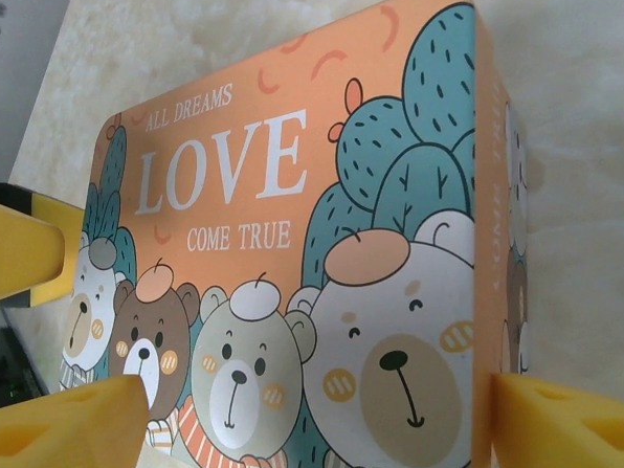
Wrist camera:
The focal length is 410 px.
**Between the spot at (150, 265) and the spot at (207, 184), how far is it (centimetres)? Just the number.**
3.9

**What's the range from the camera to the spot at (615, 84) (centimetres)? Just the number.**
13.4

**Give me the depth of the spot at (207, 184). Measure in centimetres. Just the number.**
13.3

